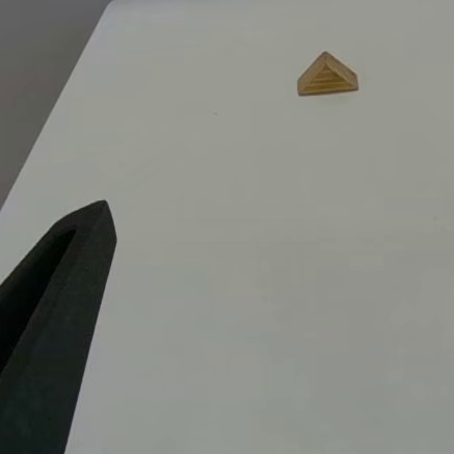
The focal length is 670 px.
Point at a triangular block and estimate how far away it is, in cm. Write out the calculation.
Position in the image: (328, 77)
Edges: (301, 75), (351, 70)
Span in pixels = √((351 - 301)² + (75 - 70)²) = 50 px
Real span ≈ 3.9 cm
Distance = focal length · real span / span in pixels = 670 · 3.9 / 50 = 52.3 cm
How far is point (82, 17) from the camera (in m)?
0.726
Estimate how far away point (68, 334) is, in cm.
9.2
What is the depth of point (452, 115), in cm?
49.5
